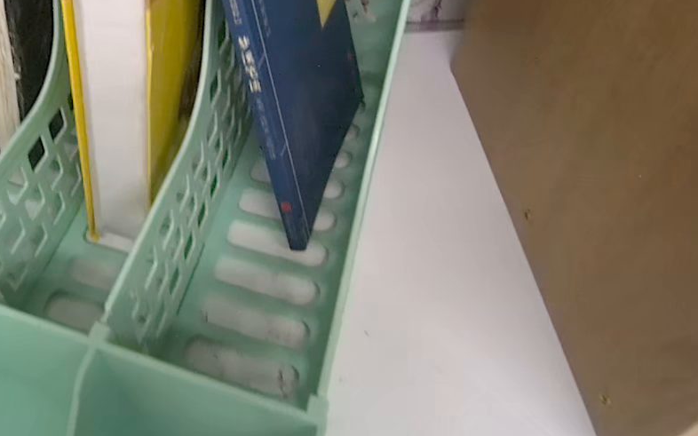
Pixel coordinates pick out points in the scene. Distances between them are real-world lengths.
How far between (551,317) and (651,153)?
9.8cm

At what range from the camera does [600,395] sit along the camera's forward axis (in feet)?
1.024

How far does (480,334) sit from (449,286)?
2.8 centimetres

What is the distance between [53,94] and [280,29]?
116 mm

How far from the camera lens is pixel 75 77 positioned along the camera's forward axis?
22.4 centimetres

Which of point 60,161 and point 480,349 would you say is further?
point 480,349

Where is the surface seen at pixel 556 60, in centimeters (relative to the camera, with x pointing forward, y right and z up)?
(33.3, 9.9, 7.6)

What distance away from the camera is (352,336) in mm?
321

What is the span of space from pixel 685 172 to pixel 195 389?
0.201 m

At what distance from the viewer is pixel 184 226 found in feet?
0.929

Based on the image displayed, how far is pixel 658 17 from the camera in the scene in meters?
0.274

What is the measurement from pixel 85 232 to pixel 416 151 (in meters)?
0.213

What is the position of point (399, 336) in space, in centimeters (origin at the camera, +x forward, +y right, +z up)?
(32.6, 2.1, -5.6)

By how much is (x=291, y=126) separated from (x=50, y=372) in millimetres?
153

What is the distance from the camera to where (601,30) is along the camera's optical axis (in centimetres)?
30.2

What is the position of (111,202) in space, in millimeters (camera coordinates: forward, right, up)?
(280, -119, 7)

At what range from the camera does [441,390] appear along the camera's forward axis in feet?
1.028

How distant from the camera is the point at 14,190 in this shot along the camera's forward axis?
0.845 feet

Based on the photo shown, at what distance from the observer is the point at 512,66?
14.67 inches
